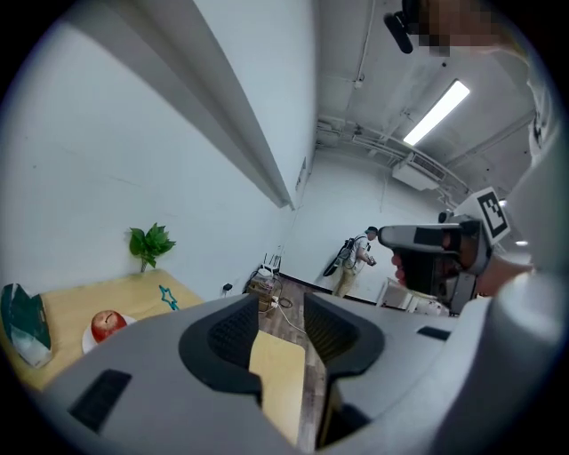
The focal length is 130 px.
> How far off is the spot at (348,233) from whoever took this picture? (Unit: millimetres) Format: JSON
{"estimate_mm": 2822}
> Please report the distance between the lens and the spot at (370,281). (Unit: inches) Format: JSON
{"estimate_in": 105.9}
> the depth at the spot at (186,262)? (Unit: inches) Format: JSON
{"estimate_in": 23.9}
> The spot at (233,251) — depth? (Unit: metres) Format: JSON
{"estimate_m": 1.120}
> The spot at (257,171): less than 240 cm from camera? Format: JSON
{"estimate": true}
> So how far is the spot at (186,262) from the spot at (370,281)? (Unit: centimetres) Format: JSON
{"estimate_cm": 343.5}
